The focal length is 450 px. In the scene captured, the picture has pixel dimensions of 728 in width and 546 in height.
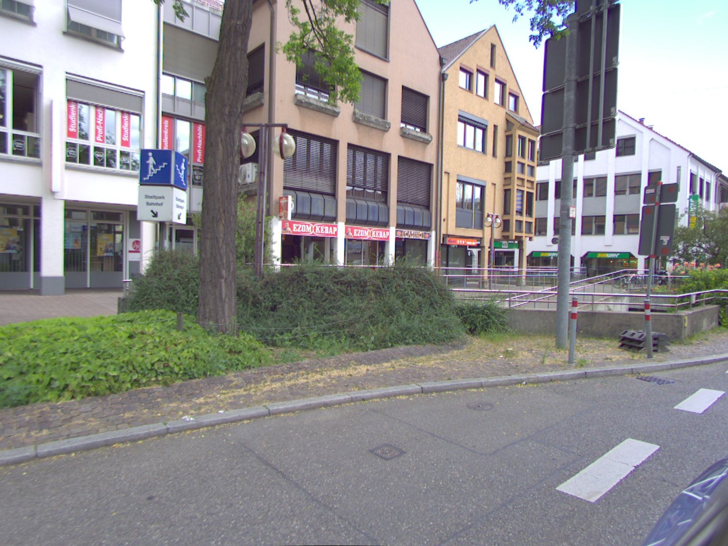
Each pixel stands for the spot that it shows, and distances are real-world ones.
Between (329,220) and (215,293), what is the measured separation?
1383 cm

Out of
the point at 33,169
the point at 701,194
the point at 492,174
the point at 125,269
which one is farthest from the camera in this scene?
the point at 701,194

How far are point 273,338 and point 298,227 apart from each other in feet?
35.7

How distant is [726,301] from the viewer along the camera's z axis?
40.2ft

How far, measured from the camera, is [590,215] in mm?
42418

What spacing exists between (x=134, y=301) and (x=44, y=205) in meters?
8.54

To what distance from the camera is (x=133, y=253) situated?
59.6ft

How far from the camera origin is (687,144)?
37580 millimetres

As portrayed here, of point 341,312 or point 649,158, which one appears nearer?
point 341,312

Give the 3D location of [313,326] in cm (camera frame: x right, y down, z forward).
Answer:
(-88, 90, 788)

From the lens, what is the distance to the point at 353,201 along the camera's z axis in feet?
65.4

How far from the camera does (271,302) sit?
8.61 metres

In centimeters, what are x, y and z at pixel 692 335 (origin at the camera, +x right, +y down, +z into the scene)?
(669, 123, 972)

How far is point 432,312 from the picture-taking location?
27.6 feet

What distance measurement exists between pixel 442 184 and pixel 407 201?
2192mm

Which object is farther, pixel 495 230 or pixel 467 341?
pixel 495 230

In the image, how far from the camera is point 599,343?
8763 mm

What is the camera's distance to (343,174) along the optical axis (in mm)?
19418

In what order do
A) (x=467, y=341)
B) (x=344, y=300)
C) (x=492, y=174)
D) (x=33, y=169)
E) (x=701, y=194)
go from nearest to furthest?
(x=467, y=341), (x=344, y=300), (x=33, y=169), (x=492, y=174), (x=701, y=194)

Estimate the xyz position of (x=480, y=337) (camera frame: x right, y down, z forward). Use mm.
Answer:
(2192, 1171, 8752)

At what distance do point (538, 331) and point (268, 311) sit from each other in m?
5.50

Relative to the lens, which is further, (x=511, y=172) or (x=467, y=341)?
(x=511, y=172)

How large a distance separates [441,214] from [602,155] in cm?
2547
